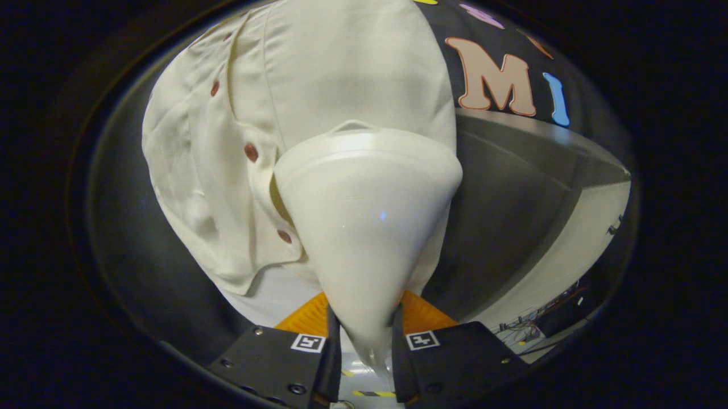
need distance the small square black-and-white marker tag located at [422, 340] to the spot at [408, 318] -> Around 2.9 cm
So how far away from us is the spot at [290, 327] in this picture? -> Around 7.2 cm
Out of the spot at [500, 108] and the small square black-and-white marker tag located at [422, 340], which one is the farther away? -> The spot at [500, 108]
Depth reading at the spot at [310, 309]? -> Around 9.7 cm
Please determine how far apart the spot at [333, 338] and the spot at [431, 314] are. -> Around 5.7 cm
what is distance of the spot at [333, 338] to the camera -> Around 6.8 cm
